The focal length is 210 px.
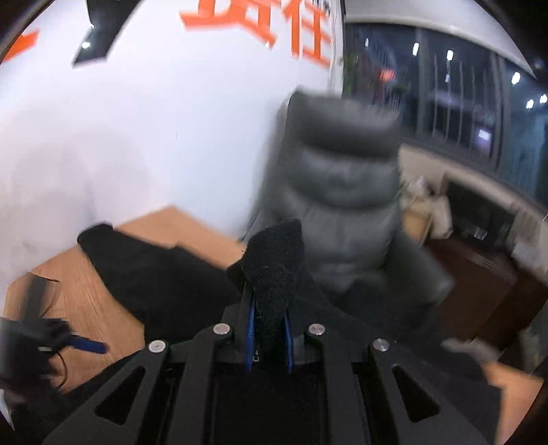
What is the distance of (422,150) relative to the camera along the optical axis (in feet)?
3.38

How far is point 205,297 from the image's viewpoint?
0.32 meters

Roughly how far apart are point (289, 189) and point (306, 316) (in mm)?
761

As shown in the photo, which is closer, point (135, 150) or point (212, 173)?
point (135, 150)

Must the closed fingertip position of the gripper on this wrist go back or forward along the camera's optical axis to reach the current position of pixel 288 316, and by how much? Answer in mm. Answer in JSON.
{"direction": "back", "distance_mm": 45}

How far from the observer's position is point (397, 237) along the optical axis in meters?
0.77

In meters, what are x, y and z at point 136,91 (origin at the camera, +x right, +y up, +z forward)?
(-0.367, 0.387, 0.402)

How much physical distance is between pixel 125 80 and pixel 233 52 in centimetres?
41.9

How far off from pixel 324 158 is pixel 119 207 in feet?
2.40

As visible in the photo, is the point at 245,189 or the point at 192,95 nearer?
the point at 192,95

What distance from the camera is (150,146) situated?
1.701 feet

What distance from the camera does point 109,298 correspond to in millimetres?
307

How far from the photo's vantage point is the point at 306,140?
2.446 ft

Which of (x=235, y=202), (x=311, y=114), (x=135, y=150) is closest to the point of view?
(x=135, y=150)

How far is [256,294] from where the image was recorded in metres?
0.10

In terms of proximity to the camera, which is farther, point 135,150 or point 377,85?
point 377,85

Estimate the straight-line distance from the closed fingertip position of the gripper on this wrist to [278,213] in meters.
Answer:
0.71

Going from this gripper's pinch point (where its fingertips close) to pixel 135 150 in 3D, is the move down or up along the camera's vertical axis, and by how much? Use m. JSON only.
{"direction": "up", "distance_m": 0.267}

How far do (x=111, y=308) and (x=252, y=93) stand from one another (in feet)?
2.79

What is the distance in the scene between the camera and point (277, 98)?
0.83 metres

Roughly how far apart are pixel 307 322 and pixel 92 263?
1.694 ft

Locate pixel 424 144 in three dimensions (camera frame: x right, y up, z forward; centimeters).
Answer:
(102.3, 56.4, 101.9)

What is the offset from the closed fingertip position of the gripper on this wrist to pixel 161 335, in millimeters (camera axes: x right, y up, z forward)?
(-160, -119, 124)

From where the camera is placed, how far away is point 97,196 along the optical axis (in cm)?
43.6

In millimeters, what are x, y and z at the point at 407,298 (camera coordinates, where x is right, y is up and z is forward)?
(502, -245, 611)

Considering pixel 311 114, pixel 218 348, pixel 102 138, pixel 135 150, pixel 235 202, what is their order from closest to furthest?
pixel 218 348, pixel 102 138, pixel 135 150, pixel 311 114, pixel 235 202

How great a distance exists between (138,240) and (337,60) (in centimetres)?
155.1
